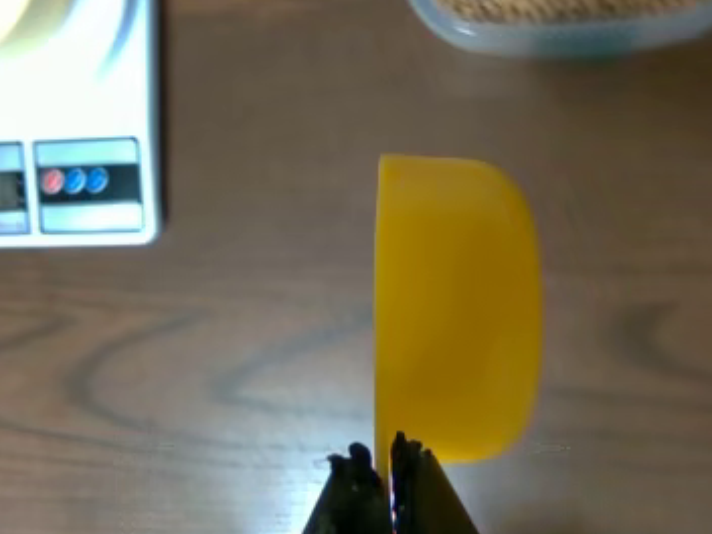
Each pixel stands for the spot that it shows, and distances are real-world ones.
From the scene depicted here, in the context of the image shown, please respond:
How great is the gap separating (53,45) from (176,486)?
0.267 metres

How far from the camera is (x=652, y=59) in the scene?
0.359m

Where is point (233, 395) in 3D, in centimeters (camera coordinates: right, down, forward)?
(-7.3, 7.7, 39.4)

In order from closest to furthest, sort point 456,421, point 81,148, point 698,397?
point 456,421 < point 698,397 < point 81,148

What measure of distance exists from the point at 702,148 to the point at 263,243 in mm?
252

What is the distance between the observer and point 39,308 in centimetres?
41.3

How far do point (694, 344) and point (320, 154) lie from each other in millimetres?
235

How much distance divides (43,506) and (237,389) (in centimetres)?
14.9

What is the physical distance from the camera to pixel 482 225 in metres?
0.111

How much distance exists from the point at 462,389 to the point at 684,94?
319 millimetres

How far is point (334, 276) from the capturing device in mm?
385

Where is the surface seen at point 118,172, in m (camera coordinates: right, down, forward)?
(-0.138, -0.055, 0.384)

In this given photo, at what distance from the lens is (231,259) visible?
394 millimetres

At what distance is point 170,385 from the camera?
40.0 cm

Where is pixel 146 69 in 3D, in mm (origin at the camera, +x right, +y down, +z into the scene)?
(-121, -114, 380)

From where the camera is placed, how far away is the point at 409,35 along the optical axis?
37.9 centimetres

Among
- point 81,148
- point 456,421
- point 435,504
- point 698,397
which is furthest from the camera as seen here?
point 81,148

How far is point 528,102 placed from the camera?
0.369 meters

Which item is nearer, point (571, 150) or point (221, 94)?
point (571, 150)

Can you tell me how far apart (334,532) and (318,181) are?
328 mm

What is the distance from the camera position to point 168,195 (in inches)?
15.75

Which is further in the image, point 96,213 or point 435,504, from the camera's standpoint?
point 96,213

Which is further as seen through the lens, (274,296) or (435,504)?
(274,296)
